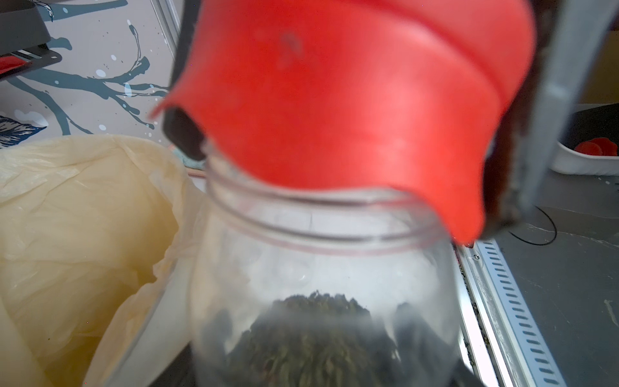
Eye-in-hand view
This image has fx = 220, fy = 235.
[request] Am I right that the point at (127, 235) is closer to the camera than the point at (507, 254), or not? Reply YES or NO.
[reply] YES
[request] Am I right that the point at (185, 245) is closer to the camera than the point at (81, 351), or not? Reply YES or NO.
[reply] YES
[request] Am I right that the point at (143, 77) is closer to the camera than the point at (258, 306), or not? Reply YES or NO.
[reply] NO
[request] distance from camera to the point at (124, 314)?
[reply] approx. 100mm
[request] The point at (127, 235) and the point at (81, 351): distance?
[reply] approx. 162mm
